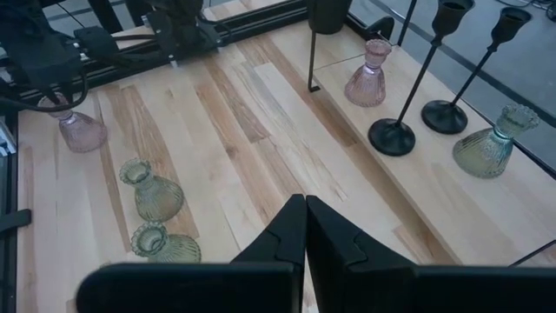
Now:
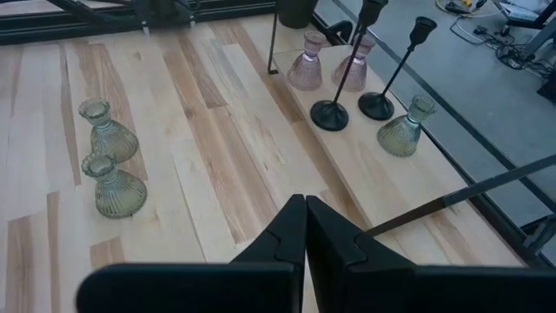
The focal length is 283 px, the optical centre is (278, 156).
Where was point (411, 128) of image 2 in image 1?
[500, 144]
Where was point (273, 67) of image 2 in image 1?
[313, 83]
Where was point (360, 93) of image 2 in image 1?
[423, 102]
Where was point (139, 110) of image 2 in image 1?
[179, 155]
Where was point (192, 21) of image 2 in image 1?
[219, 46]
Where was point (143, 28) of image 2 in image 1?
[171, 62]
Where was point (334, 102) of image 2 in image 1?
[399, 121]
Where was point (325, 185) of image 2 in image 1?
[397, 220]
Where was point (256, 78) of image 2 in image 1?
[296, 99]
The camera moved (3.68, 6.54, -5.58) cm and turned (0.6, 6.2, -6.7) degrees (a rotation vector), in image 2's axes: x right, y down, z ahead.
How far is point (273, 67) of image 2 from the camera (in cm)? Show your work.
Same point in image 1: (313, 83)
Lens distortion: small
Without the rotation = (313, 83) rotated by (-0.6, -6.2, 6.7) degrees = (290, 90)
Shift in y = 90 − 67 = 23 px
Pixels from centre = 90 − 156 = -66 px
Depth = (focal length × move down − pixels from centre × move ahead) / shift = (283 × 6.54 − (-66) × (-5.58)) / 23 = (1850.82 − 368.28) / 23 = 1482.54 / 23 = 64.5 cm
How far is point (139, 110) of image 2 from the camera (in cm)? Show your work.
Same point in image 1: (179, 155)
Lens distortion: small
Without the rotation = (179, 155) rotated by (-0.6, -6.2, 6.7) degrees = (144, 144)
Shift in y = 144 − 110 = 34 px
Pixels from centre = 144 − 156 = -12 px
Depth = (focal length × move down − pixels from centre × move ahead) / shift = (283 × 6.54 − (-12) × (-5.58)) / 34 = (1850.82 − 66.96) / 34 = 1783.86 / 34 = 52.5 cm
